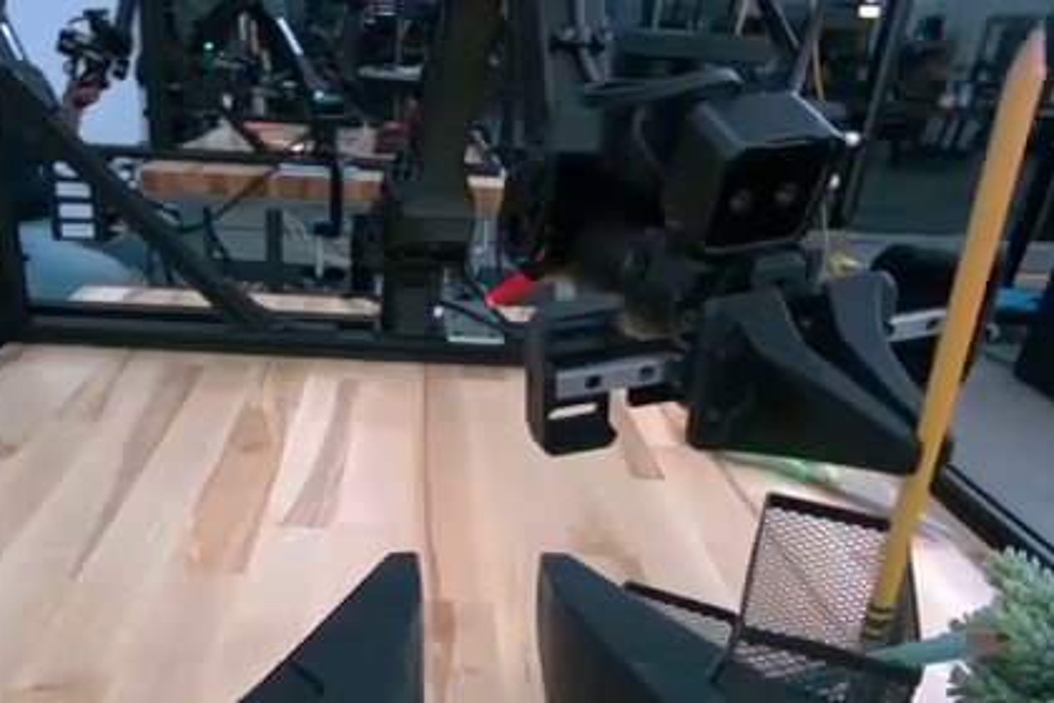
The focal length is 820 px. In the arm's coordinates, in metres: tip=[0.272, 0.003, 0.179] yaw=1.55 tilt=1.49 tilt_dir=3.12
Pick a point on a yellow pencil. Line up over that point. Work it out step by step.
Yellow pencil: pixel (1022, 86)
Spot straight below the gripper: below the picture
Gap right in the picture ≈ 0.124 m
Gap up in the picture ≈ 0.115 m
Picture right, in the arm's axes = (cos(yaw), sin(yaw)) = (cos(1.55), sin(1.55)) = (0.021, 1.000)
Picture up, in the arm's axes = (-sin(yaw), cos(yaw)) = (-1.000, 0.021)
Move = gap right × picture right + gap up × picture up = 0.124 × (0.021, 1.000) + 0.115 × (-1.000, 0.021) = (-0.112, 0.126) m
New position = tip + move = (0.272, 0.003) + (-0.112, 0.126) = (0.160, 0.129) m
Length of the move = √((-0.112)² + 0.126²) = 0.169 m
Lined up already (within 0.02 m)? 0.169 ≥ 0.02, so no
